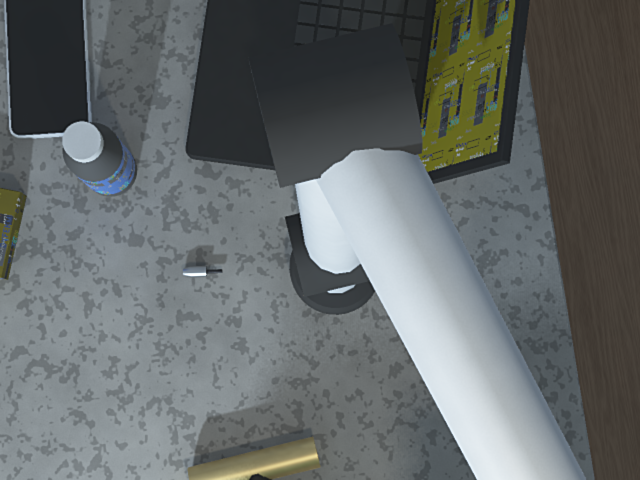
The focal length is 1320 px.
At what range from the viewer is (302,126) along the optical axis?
56.6 cm

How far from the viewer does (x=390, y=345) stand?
45.41 inches

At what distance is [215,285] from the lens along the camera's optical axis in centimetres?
116.0

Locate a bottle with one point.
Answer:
(99, 158)

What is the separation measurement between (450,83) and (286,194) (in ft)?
0.58

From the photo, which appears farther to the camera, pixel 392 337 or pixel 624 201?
pixel 624 201

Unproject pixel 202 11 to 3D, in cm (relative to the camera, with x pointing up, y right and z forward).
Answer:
(20.5, -10.5, 118.7)

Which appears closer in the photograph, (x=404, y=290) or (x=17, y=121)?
(x=404, y=290)

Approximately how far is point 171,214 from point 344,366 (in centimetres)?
20.2

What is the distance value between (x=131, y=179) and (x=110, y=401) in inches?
7.63

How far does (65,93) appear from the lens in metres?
1.17

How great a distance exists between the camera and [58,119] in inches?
45.98

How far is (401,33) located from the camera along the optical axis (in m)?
1.17

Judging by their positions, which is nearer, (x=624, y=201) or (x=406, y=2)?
(x=406, y=2)

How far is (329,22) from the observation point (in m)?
1.17

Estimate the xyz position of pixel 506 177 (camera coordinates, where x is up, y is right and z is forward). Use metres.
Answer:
(0.055, 0.165, 1.170)

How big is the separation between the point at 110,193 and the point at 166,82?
114 millimetres

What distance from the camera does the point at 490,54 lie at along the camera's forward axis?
1.03m
